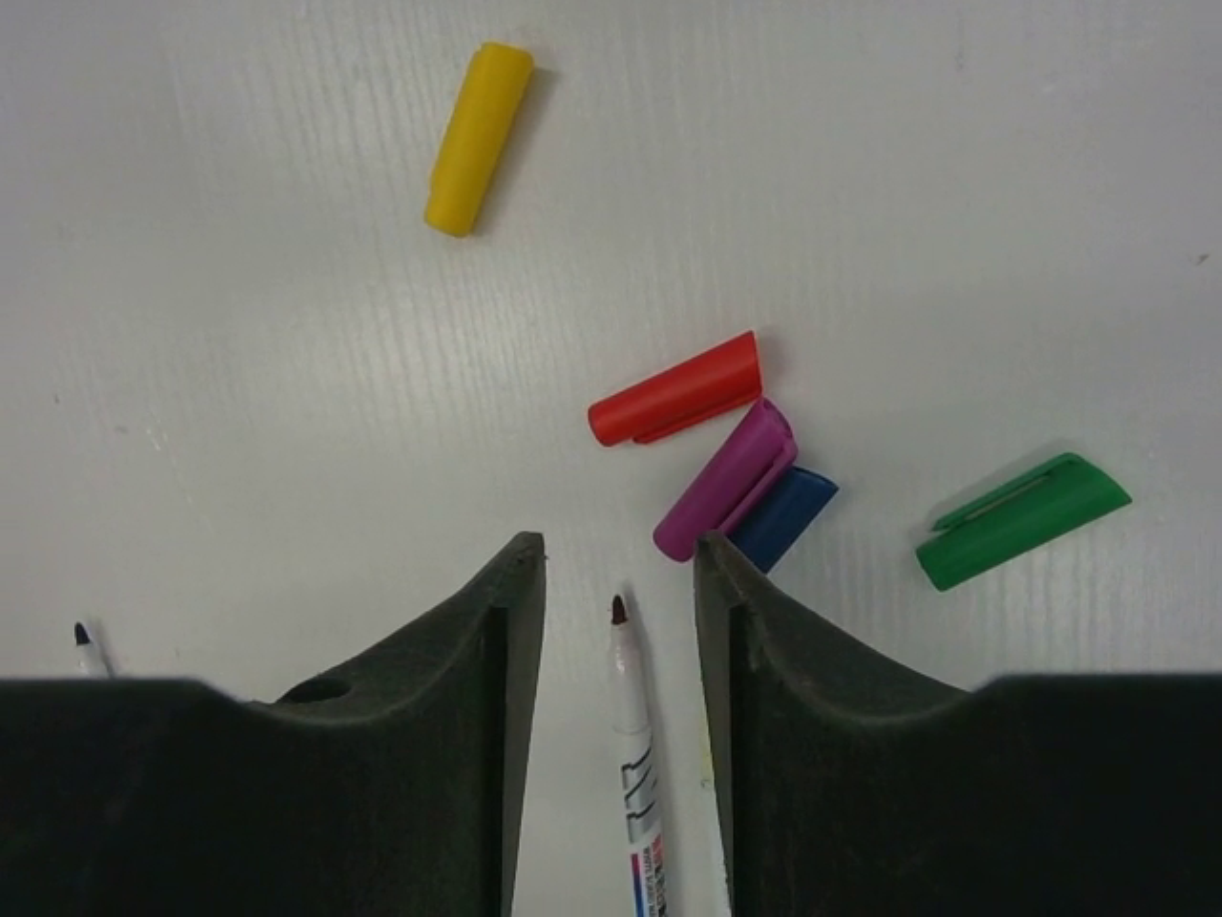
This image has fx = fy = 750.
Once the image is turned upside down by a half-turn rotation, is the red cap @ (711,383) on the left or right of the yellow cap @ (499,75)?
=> Left.
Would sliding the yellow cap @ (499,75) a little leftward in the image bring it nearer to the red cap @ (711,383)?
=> No.
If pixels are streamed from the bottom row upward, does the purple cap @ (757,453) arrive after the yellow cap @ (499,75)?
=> No.
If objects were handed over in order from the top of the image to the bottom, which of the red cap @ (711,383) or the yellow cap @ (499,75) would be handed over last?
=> The red cap.
